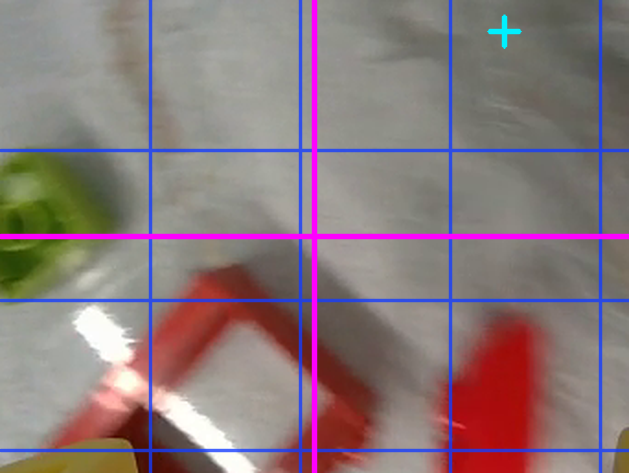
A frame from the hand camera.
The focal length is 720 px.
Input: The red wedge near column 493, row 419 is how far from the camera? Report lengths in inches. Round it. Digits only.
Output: 7
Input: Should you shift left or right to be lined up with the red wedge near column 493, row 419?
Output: right
